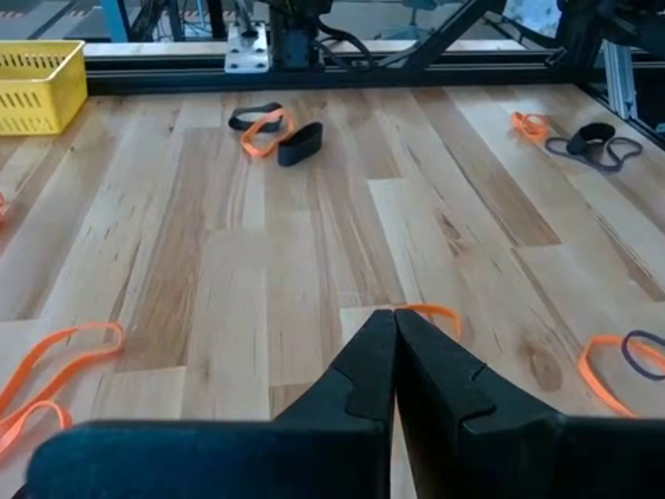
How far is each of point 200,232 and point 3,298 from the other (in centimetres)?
12.5

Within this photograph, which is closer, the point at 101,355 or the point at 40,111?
the point at 101,355

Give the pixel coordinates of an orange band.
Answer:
(435,319)

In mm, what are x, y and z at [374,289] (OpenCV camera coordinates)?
(28, 26, 292)

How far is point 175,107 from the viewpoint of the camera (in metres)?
0.494

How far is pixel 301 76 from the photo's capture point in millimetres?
528

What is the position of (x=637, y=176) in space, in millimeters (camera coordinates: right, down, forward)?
(284, -68, 400)

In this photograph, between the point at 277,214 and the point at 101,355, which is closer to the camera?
the point at 101,355

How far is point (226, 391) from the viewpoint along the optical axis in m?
0.236

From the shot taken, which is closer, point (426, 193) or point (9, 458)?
point (9, 458)

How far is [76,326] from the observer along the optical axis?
0.268 metres

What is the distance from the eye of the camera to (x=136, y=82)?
0.517m

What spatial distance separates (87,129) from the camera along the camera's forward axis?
0.454 metres

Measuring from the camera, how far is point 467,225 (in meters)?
0.344

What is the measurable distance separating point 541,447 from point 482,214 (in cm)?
33.6

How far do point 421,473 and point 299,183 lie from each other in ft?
1.068

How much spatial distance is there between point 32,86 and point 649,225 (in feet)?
1.769

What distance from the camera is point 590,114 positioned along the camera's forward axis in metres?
0.500
